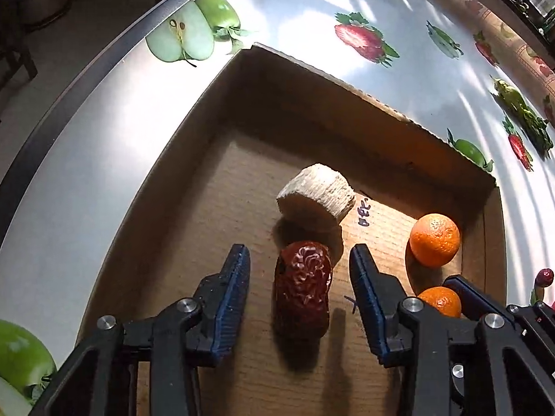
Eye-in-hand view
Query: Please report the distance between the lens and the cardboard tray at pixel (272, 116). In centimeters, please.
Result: About 16.8 cm.
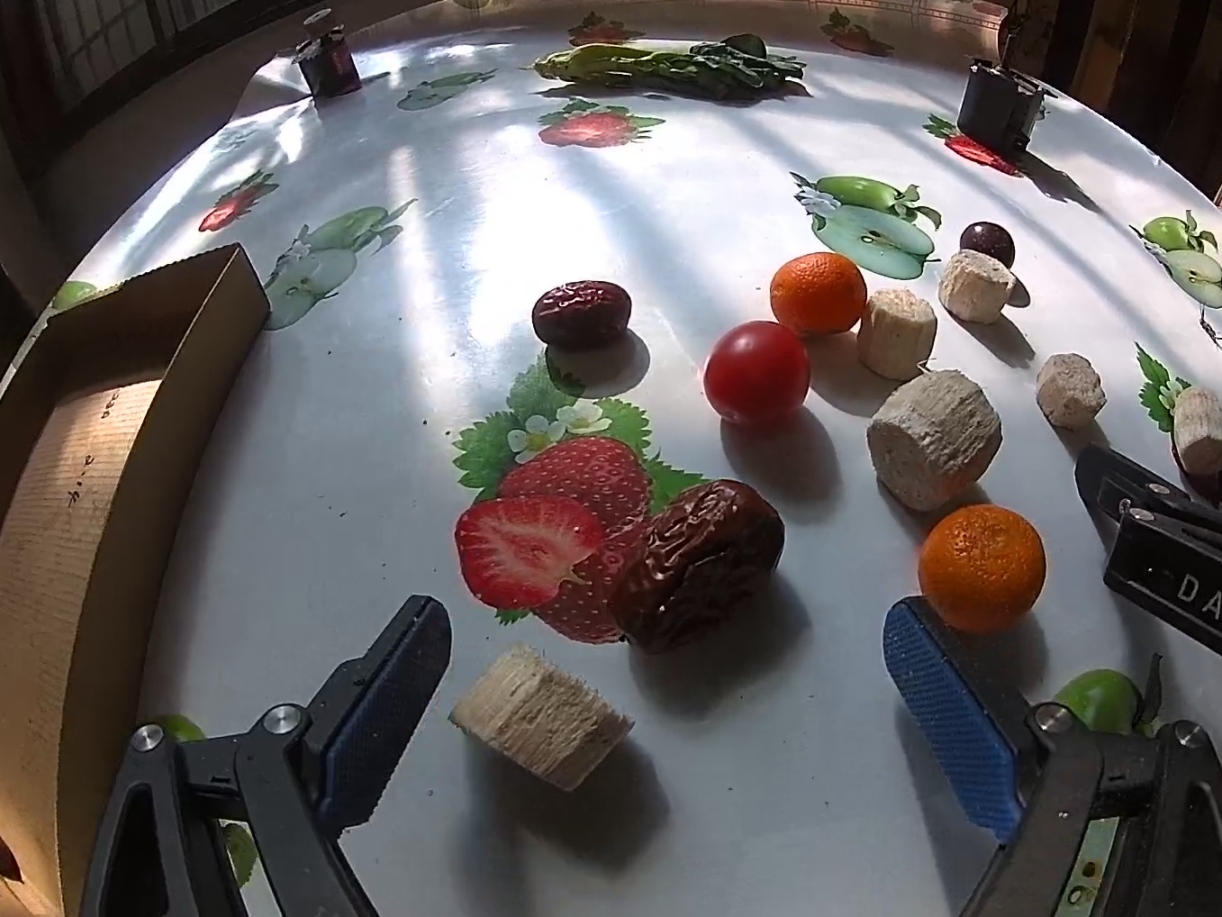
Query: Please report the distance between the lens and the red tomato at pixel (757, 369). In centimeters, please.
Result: About 14.4 cm.
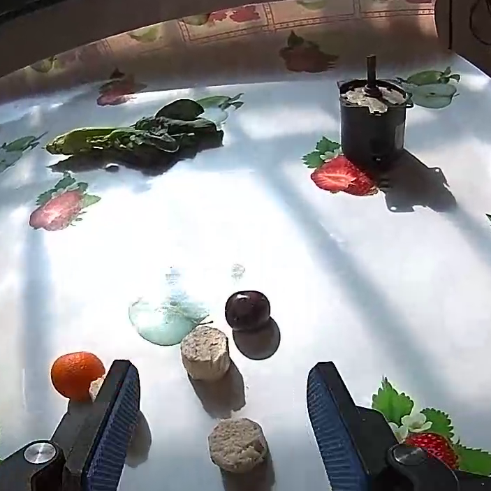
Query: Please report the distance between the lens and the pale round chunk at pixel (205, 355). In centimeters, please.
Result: About 22.5 cm.
